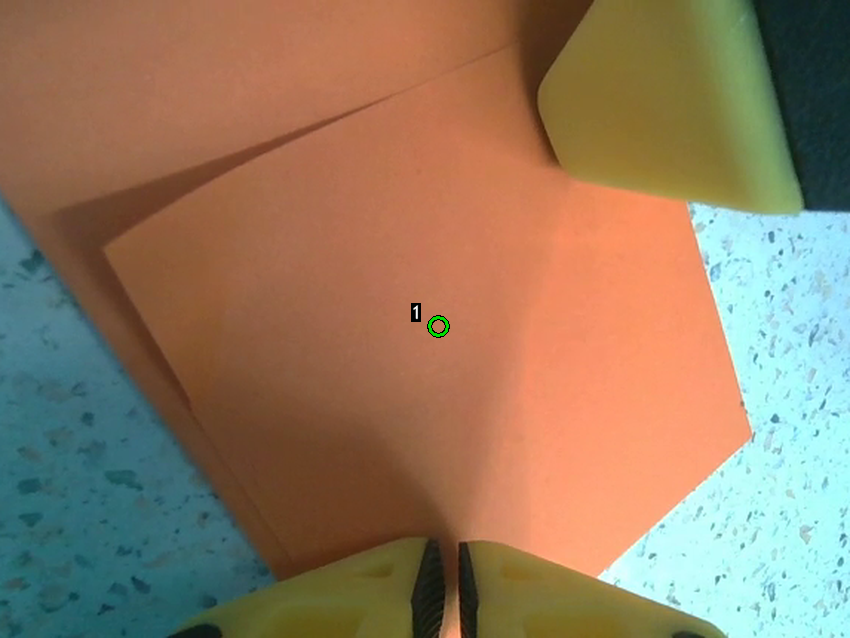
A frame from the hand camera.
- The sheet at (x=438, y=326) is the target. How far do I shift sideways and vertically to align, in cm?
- 0.1 centimeters left, 3.7 centimeters up
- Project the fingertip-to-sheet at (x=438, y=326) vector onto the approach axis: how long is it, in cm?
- 1.3 centimeters
